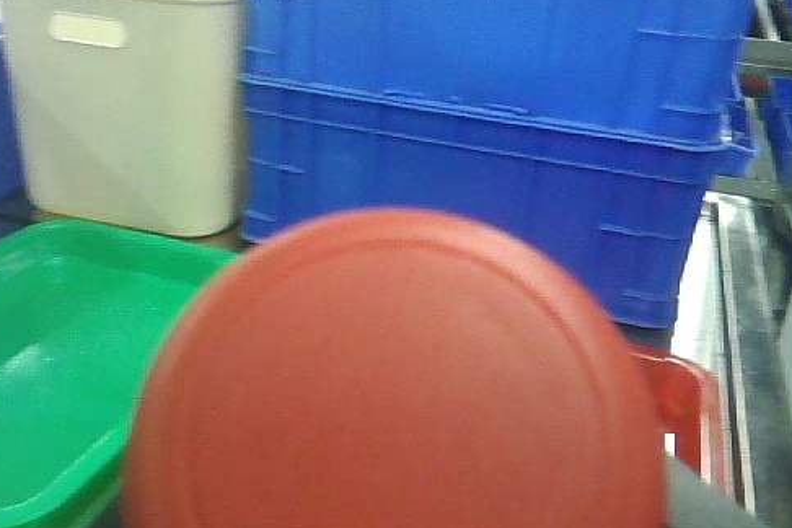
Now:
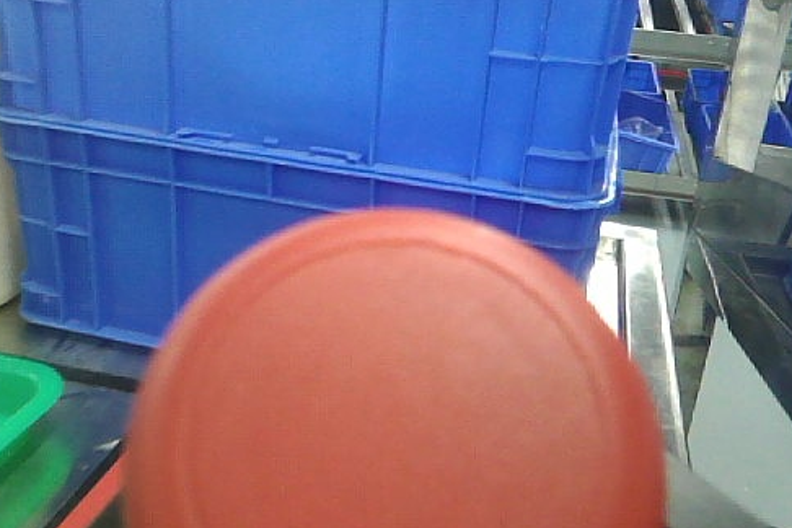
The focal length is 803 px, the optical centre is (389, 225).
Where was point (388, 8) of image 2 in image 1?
out of view
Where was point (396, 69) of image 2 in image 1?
[561, 43]
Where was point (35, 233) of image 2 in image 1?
[259, 171]
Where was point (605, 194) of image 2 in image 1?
[719, 142]
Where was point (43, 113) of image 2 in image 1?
[279, 77]
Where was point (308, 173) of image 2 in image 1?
[485, 123]
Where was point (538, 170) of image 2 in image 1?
[669, 121]
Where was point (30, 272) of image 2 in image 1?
[251, 202]
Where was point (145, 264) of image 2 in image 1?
[347, 196]
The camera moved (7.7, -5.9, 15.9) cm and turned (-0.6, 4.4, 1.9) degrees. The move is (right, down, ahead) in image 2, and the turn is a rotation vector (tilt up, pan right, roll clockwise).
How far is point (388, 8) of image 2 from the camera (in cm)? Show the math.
Match in image 1: out of view, so can't triangulate
Estimated depth ≈ 46.2 cm
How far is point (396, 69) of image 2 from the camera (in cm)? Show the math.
Match in image 1: (561, 43)
Lens distortion: small
With the camera's turn undone = (561, 43) rotated by (0.6, -4.4, -1.9) degrees = (492, 32)
Shift in x = 492 - 396 = 96 px
Pixels from centre = 492 - 389 = 103 px
Depth = (focal length × move right - pixels from centre × move ahead) / shift = (803 × 7.7 - 103 × 15.9) / 96 = (6183.1 - 1637.7) / 96 = 4545.4 / 96 = 47.3 cm
